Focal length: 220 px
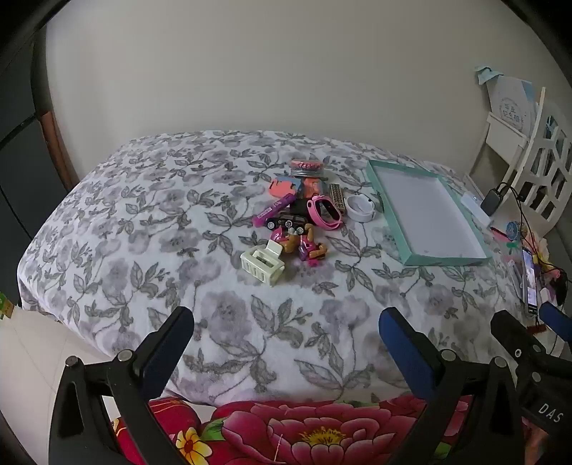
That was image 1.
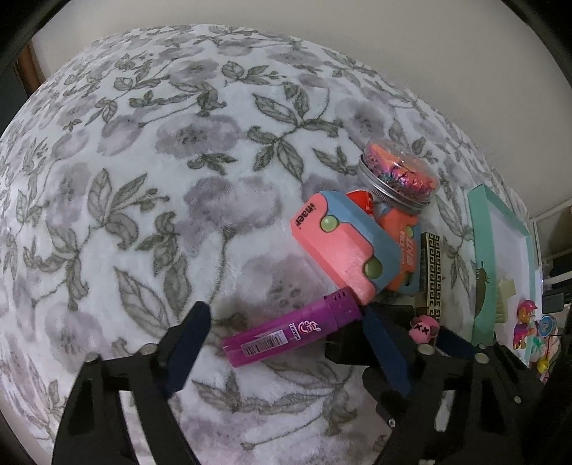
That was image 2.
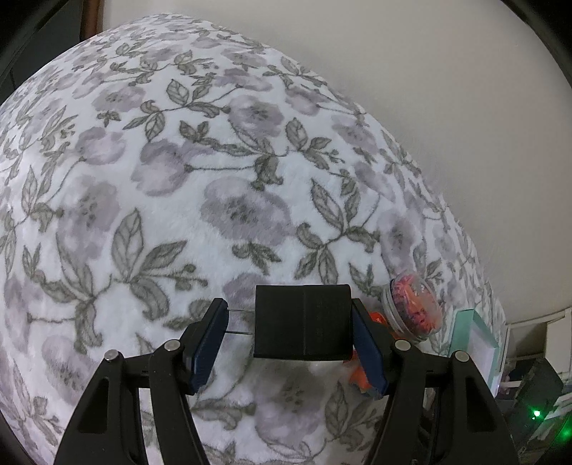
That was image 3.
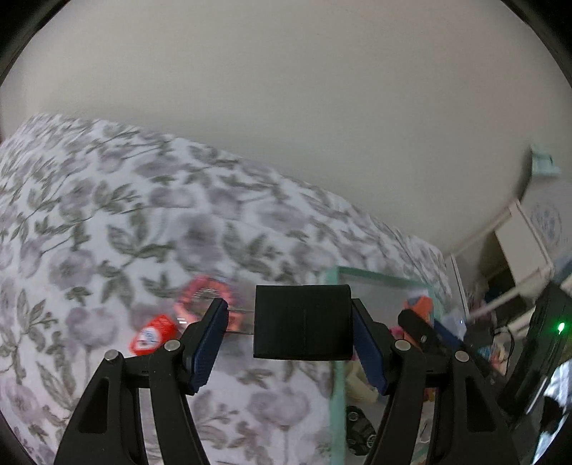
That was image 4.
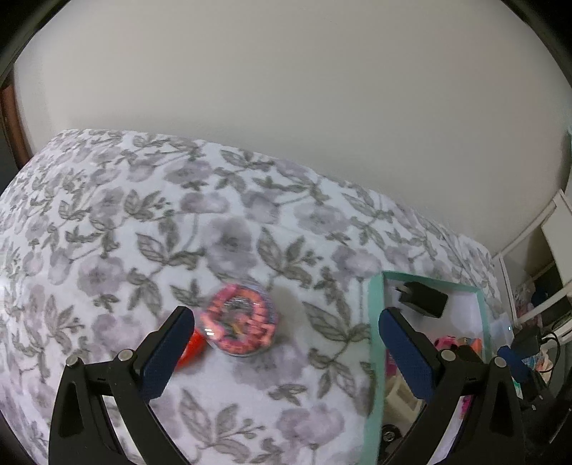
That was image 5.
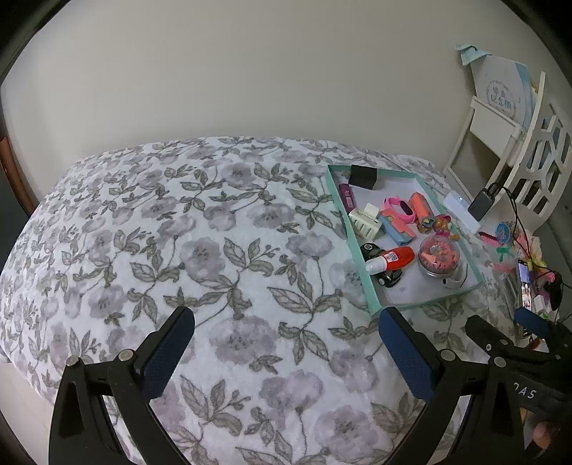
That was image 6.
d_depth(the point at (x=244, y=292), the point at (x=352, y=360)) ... 1.9 inches.
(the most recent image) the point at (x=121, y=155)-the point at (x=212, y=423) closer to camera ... The point at (x=212, y=423).
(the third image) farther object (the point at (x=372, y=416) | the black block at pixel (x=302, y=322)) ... The point at (x=372, y=416).
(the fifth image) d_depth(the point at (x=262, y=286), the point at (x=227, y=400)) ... 2.7 inches.
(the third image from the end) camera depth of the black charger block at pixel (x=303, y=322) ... 3.9 inches.
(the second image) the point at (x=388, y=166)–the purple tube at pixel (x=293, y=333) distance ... 4.8 inches.
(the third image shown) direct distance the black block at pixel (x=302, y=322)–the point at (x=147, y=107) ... 9.4 inches.
